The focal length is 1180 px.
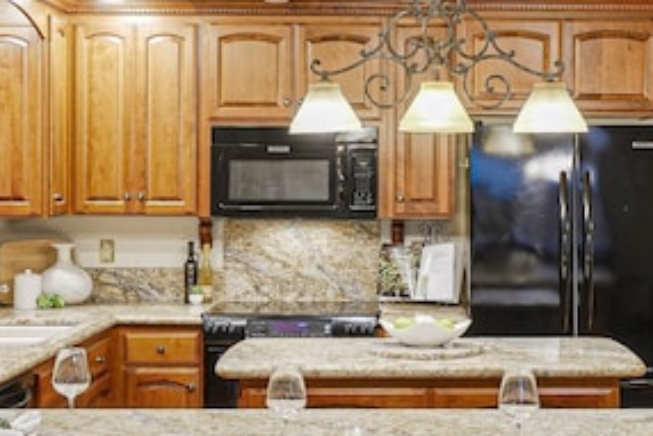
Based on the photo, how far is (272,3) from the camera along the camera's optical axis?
5.51m

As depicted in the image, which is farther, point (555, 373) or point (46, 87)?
point (46, 87)

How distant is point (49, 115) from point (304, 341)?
1.91 meters

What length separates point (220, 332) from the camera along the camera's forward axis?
530 centimetres

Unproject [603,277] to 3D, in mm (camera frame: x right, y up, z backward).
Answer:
(1204, -258, -5022)

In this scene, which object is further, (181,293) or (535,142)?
(181,293)

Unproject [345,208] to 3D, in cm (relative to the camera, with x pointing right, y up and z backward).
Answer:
(9, 4, -557)

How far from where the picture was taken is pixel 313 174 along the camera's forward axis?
18.3 ft

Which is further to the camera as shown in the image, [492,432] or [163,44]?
[163,44]

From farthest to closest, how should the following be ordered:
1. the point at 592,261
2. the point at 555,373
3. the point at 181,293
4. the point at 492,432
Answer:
the point at 181,293 → the point at 592,261 → the point at 555,373 → the point at 492,432

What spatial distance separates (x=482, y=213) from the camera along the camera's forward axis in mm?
5074

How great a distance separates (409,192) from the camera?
558cm

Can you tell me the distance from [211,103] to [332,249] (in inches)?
38.0

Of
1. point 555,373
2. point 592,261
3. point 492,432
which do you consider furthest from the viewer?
point 592,261

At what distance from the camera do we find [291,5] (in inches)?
218

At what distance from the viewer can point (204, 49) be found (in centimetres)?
565

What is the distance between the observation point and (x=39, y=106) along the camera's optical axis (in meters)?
5.40

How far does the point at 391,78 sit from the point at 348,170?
47 centimetres

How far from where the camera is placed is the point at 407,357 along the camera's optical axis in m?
3.85

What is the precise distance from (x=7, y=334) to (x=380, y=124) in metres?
1.90

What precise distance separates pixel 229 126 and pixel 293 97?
1.08 ft

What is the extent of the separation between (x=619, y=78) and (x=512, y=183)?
2.54ft

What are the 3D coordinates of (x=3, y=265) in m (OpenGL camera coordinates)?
(-1.53, -0.23, -5.79)
